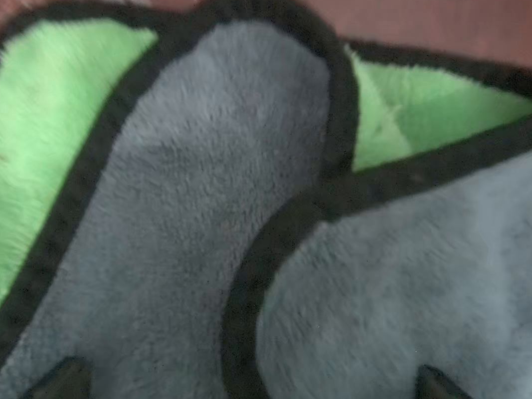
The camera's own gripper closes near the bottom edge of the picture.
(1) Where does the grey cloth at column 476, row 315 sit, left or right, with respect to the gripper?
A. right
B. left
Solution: A
